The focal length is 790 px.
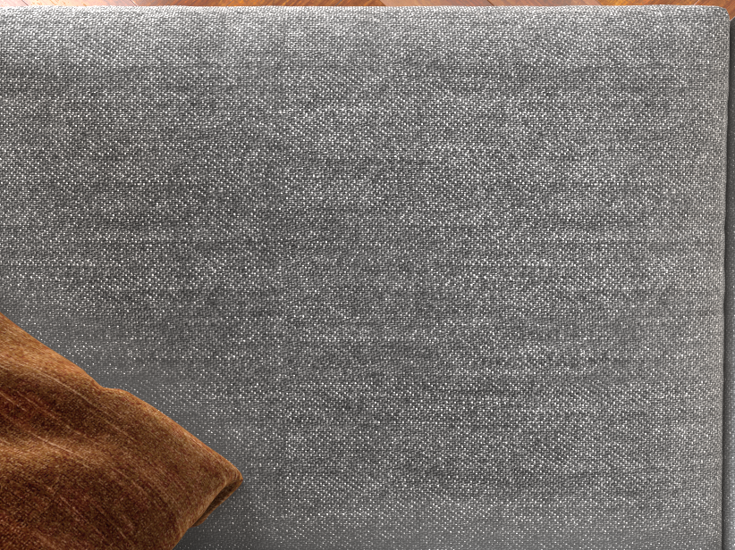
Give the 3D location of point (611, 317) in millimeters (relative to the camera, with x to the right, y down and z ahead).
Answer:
(355, 62, 1153)

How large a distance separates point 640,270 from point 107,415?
773 millimetres

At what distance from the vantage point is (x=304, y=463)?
1.17 metres

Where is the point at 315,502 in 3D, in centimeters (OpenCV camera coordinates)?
(-8, 34, 117)

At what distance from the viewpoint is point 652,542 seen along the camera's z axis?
3.84 ft

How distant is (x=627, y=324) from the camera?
115cm

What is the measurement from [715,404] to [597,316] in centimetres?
23

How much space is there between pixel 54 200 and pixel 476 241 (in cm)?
61

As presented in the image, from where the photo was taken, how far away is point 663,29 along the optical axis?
118cm

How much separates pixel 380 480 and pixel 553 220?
0.46 meters

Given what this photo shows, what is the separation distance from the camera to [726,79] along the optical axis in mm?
1187

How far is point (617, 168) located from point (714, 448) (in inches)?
17.6

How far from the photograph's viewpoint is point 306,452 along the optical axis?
1168 millimetres

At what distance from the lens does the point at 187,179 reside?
1157 millimetres

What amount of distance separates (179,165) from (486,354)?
0.53m

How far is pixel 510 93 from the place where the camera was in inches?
45.9

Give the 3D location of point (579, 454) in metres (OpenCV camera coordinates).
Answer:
(0.31, 0.26, 1.16)

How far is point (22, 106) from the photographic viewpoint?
1158 millimetres
